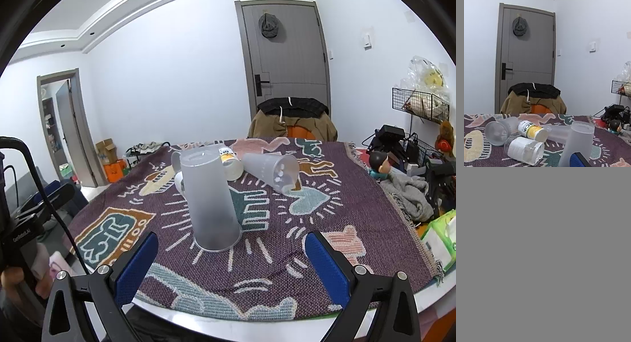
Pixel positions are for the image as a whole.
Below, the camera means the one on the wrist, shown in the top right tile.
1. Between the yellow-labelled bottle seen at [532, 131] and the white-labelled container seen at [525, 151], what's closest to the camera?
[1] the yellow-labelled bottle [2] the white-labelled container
[2]
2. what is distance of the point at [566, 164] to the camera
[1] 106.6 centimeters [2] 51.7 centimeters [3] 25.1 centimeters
[3]
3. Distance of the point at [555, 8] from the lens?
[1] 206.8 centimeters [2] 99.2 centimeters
[1]
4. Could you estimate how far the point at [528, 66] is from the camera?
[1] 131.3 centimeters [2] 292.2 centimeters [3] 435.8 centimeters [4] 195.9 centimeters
[4]
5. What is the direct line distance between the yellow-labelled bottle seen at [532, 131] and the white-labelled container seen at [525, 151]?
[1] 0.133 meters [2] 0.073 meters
[1]
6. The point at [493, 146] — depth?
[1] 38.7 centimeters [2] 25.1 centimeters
[1]
